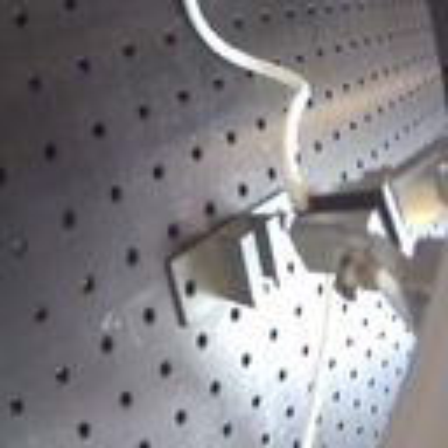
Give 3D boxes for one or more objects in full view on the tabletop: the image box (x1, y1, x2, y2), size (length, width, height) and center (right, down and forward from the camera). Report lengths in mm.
1. metal bracket: [168, 192, 290, 326]; [88, 31, 29]; [15, 13, 204] mm

